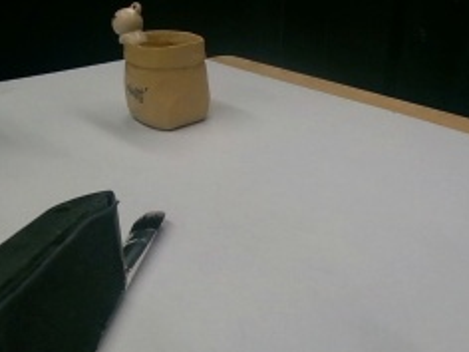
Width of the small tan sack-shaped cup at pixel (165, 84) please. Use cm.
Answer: 7.2 centimetres.
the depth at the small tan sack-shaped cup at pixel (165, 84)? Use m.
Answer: 0.383 metres.
